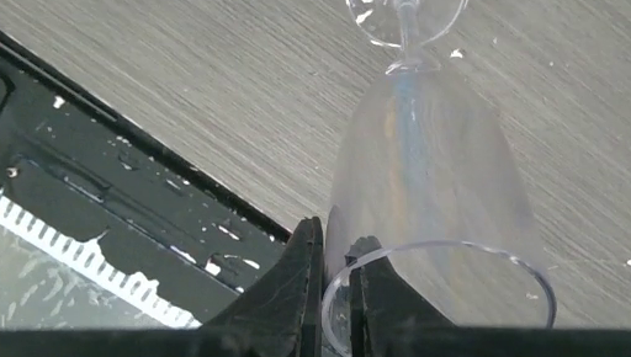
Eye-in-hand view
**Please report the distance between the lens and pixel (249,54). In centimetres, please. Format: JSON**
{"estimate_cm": 39.5}

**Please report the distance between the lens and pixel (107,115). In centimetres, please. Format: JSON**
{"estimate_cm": 42.9}

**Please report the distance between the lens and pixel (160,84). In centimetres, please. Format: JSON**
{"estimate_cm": 40.9}

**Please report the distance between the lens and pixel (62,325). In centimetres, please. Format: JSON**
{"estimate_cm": 48.1}

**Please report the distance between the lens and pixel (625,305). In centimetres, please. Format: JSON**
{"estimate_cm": 43.0}

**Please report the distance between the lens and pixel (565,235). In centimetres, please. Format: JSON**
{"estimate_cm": 41.6}

